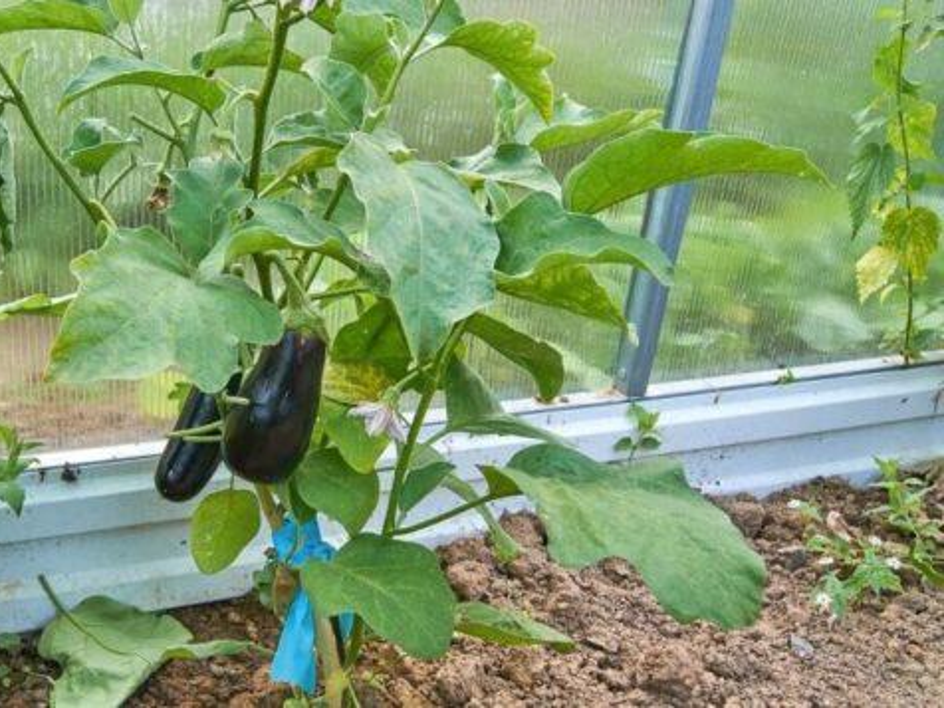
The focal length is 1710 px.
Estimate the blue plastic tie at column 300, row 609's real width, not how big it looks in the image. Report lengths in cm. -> I'd say 6.4 centimetres.
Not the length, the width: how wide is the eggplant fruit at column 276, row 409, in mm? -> Best guess: 71 millimetres.
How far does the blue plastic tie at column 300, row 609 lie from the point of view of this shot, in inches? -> Maybe 68.0 inches.
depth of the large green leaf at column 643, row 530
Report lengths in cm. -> Around 148.8 centimetres.
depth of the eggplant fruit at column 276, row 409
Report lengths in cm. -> About 150.6 centimetres.
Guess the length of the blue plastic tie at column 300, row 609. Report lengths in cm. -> close to 16.4 centimetres
